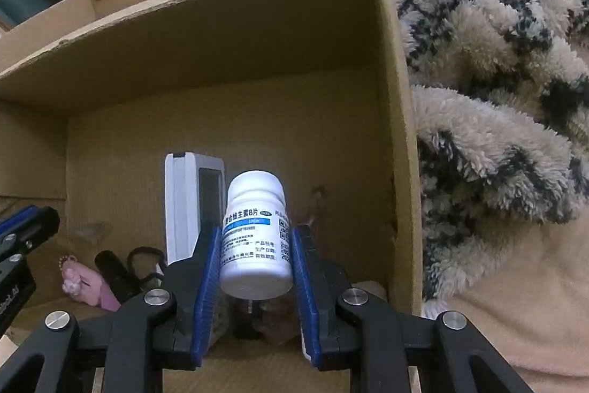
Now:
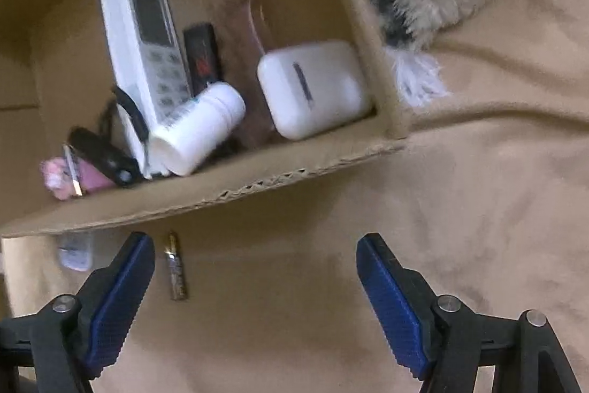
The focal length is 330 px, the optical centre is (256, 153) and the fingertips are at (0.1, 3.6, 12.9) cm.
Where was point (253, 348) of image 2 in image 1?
out of view
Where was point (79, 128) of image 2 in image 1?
[108, 251]
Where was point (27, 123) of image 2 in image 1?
[50, 215]
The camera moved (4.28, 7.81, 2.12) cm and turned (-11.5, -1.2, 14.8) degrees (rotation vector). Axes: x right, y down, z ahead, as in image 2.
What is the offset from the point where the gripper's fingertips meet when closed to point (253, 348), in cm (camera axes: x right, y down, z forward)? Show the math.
Match in image 1: out of view, so can't triangulate
Depth by eye ≈ 16.9 cm
Right of the camera ≈ -0.2 cm
Down from the camera ≈ 11.4 cm
Offset = (right, down, depth) - fingertips = (-0.2, 11.4, 16.9) - (0.1, 3.6, 12.9) = (-0.3, 7.8, 4.0) cm
Between the fingers? no
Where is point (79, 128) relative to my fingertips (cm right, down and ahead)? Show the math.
Match in image 1: (108, 251)
Lens distortion: too large to triangulate
Depth by eye ≈ 23.2 cm
Right of the camera ≈ -13.9 cm
Down from the camera ≈ -2.0 cm
Offset = (right, down, depth) - fingertips = (-13.9, -2.0, 23.2) - (0.1, 3.6, 12.9) = (-14.0, -5.6, 10.3) cm
Between the fingers? no
